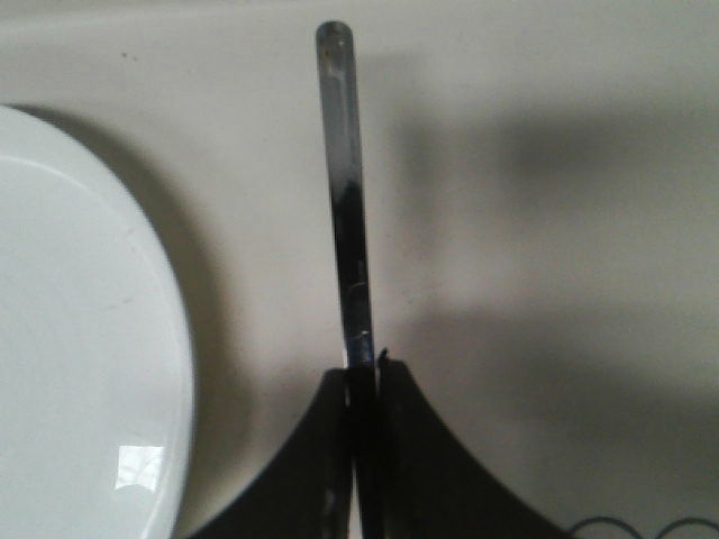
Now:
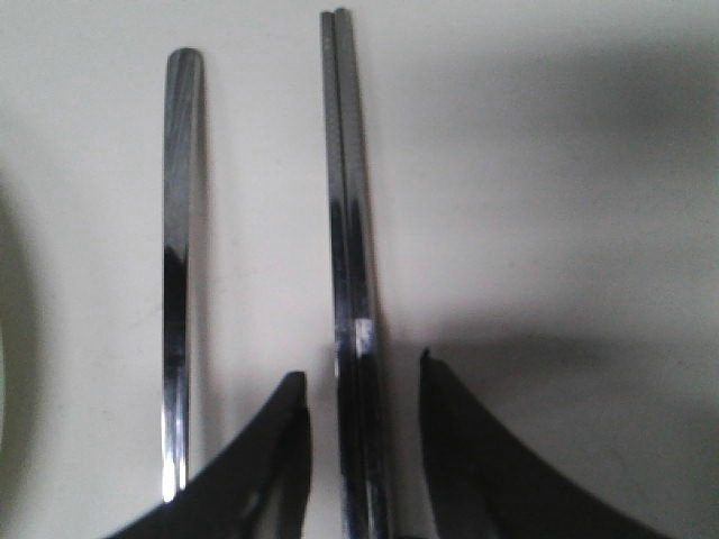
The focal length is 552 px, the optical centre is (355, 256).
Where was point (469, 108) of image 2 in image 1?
[635, 152]
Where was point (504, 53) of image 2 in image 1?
[663, 109]
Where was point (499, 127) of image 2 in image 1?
[662, 168]
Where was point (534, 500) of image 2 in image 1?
on the gripper
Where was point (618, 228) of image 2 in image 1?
out of view
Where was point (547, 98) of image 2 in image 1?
[701, 146]
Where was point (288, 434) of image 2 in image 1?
on the gripper
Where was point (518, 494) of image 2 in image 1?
on the gripper
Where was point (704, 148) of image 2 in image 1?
out of view
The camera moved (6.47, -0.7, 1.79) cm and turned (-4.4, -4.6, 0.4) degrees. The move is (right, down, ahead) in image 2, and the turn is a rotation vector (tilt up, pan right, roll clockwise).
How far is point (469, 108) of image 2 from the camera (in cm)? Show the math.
Same point in image 1: (635, 152)
Lens distortion: small
With the camera's turn undone = (635, 152) rotated by (4.4, 4.6, -0.4) degrees = (698, 99)
Shift in x = 698 - 469 = 229 px
Pixels from centre = 698 - 355 = 343 px
Depth = (focal length × move right - pixels from centre × move ahead) / shift = (552 × 6.47 - 343 × 1.79) / 229 = (3571.44 - 613.97) / 229 = 2957.47 / 229 = 12.9 cm
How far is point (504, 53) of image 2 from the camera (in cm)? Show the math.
Same point in image 1: (663, 109)
Lens distortion: small
With the camera's turn undone = (663, 109) rotated by (4.4, 4.6, -0.4) degrees = (731, 51)
Shift in x = 731 - 504 = 227 px
Pixels from centre = 731 - 355 = 376 px
Depth = (focal length × move right - pixels from centre × move ahead) / shift = (552 × 6.47 - 376 × 1.79) / 227 = (3571.44 - 673.04) / 227 = 2898.4 / 227 = 12.8 cm
